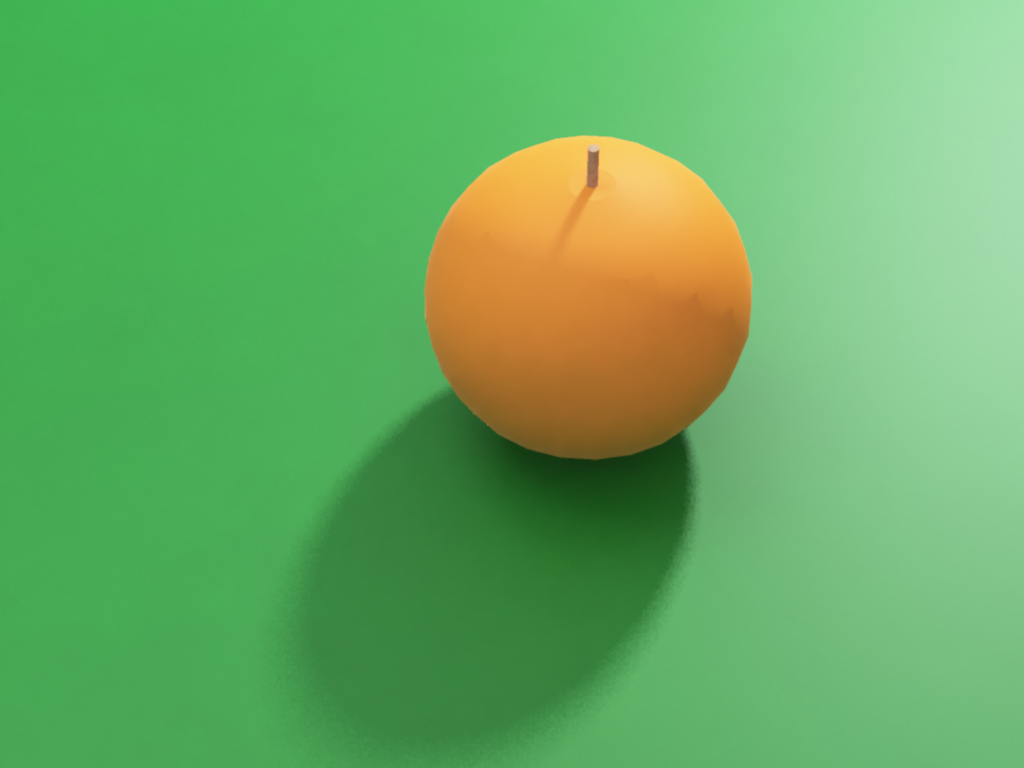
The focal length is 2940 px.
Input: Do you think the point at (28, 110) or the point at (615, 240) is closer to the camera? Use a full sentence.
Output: Between the point at (28, 110) and the point at (615, 240), the one that comes first in depth is the point at (615, 240).
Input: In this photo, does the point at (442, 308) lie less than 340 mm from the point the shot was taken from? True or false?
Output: false
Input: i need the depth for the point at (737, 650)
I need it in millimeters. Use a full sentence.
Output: From where the picture was taken, the point at (737, 650) is about 627 mm away.
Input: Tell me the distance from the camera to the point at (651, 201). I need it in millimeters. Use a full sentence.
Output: The picture puts the point at (651, 201) at a depth of 630 mm.
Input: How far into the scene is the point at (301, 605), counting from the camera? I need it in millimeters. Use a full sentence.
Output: From the lens, the point at (301, 605) is about 635 mm away.
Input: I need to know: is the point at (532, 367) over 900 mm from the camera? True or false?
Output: false
